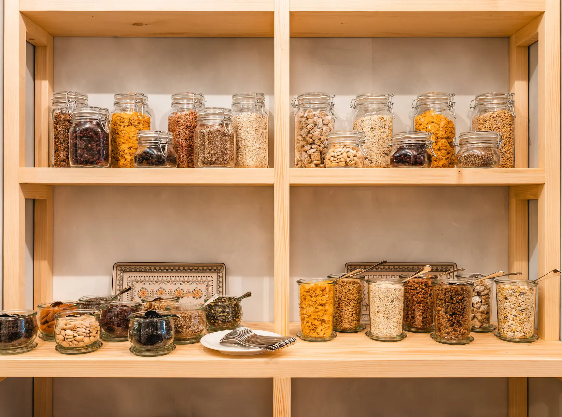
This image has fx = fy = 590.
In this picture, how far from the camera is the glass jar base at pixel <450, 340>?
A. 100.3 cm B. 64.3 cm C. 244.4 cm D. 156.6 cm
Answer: D
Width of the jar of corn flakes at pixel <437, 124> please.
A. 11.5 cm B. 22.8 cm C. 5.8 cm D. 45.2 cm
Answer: A
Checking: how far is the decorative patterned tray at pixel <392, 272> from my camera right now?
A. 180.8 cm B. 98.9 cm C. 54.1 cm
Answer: A
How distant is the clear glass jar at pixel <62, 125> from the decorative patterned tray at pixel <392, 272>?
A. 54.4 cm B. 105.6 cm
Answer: B
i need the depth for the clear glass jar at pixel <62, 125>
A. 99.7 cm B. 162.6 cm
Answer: B
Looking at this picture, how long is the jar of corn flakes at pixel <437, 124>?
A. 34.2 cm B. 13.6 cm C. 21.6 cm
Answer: C
